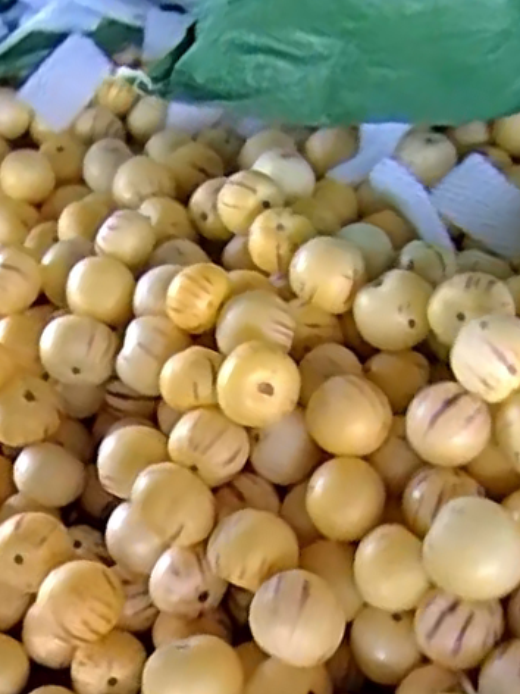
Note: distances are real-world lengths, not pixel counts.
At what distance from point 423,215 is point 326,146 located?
141 mm

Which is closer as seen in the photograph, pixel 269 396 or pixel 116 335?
pixel 269 396

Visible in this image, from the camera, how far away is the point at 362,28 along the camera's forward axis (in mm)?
614

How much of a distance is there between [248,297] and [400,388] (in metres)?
0.119

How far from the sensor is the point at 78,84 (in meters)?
0.890

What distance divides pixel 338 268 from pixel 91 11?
0.436 meters

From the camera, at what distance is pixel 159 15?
89.0cm

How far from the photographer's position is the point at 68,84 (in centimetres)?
89.8

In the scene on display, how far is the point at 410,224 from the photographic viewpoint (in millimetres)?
716

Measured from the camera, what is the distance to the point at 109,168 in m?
0.813

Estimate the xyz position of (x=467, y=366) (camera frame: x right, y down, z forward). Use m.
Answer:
(0.119, 0.012, 0.518)

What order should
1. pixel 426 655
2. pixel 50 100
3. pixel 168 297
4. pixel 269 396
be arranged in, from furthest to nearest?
pixel 50 100 > pixel 168 297 > pixel 269 396 > pixel 426 655

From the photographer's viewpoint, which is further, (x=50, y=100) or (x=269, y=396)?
(x=50, y=100)

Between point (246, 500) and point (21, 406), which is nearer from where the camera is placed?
point (246, 500)

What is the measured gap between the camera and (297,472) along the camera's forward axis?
1.922 feet

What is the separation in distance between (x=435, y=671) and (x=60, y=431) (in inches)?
13.09

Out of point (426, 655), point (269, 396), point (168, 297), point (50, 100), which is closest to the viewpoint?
point (426, 655)

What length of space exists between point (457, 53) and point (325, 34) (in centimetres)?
9.0

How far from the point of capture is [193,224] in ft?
2.413

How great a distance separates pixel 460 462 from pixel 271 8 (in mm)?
325

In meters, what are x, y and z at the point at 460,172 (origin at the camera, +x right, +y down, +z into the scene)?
(0.154, -0.133, 0.703)

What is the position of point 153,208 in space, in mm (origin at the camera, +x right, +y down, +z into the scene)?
(-86, -111, 735)

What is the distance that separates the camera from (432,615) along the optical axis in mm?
496
